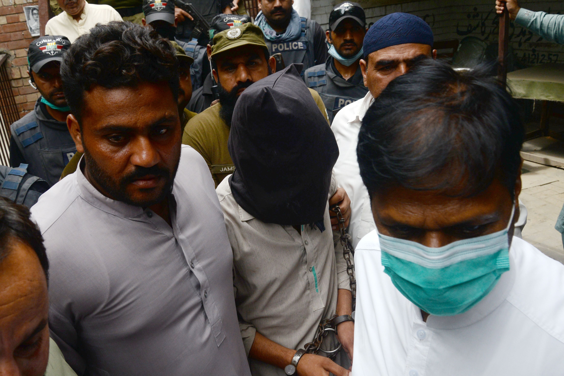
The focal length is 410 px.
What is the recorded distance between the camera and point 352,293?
1.94 metres

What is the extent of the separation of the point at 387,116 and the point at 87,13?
5210 millimetres

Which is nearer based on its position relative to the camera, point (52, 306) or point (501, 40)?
point (52, 306)

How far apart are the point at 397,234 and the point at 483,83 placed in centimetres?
44

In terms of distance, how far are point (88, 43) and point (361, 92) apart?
9.66ft

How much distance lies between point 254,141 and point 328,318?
3.01ft

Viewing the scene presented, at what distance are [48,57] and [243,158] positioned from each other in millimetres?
2432

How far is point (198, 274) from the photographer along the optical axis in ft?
5.06

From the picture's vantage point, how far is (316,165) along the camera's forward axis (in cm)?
172

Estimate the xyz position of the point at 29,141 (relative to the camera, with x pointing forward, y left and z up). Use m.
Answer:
(3.17, 1.98, 0.36)

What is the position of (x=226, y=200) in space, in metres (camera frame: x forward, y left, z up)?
(1.85, 0.25, -0.06)

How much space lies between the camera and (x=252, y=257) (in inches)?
70.1

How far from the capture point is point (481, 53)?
8602mm

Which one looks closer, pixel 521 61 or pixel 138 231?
pixel 138 231

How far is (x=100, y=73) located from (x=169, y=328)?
921 mm

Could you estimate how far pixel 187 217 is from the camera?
1.65m

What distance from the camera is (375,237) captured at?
4.70 feet

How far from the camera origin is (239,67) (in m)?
2.95

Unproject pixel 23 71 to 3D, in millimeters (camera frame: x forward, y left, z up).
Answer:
(7309, 4665, 2097)

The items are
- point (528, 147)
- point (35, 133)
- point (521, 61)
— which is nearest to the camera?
point (35, 133)

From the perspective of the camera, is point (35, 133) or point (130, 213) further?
point (35, 133)

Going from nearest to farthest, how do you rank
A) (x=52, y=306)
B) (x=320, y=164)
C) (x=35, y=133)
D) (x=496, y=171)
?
1. (x=496, y=171)
2. (x=52, y=306)
3. (x=320, y=164)
4. (x=35, y=133)

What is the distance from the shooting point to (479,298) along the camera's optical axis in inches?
40.8
